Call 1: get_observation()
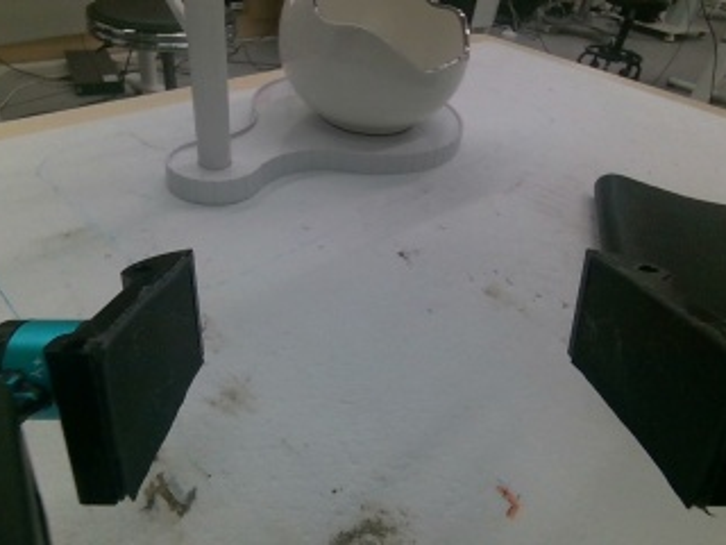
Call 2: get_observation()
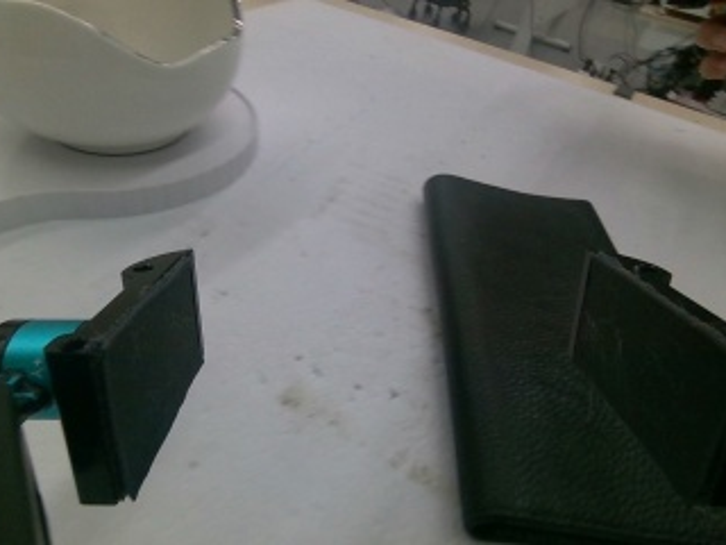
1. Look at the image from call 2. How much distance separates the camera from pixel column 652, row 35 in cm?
273.2
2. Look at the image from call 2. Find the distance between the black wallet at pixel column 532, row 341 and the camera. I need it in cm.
19.5
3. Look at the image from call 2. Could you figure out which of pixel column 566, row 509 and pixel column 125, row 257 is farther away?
pixel column 125, row 257
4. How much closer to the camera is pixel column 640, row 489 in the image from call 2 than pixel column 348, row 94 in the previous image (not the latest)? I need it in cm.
16.6
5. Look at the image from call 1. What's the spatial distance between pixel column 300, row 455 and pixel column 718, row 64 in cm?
302.1
